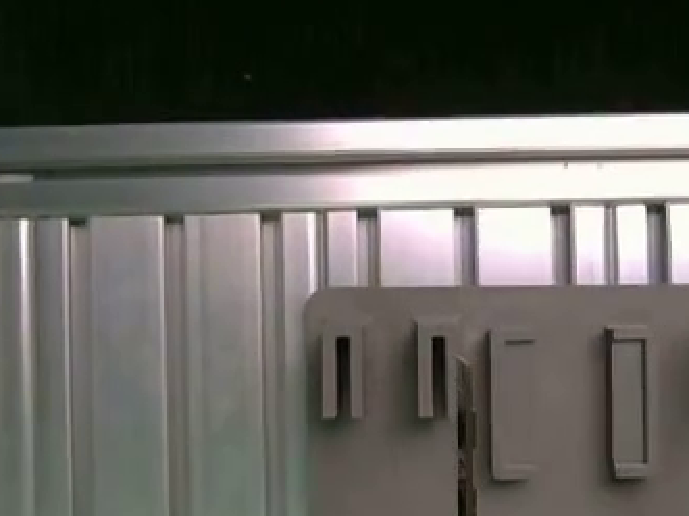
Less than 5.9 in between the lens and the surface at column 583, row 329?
No
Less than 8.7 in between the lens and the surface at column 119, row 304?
No
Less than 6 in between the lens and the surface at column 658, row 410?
No
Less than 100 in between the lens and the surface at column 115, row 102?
Yes
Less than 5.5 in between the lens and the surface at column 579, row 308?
No
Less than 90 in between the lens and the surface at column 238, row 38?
Yes
